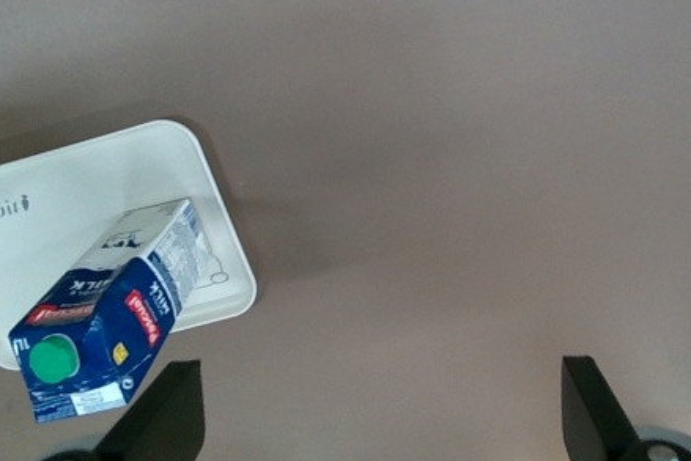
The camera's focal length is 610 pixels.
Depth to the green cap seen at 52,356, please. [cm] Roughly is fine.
42 cm
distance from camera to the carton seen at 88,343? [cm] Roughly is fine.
42 cm
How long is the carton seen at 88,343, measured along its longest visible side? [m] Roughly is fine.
0.20 m
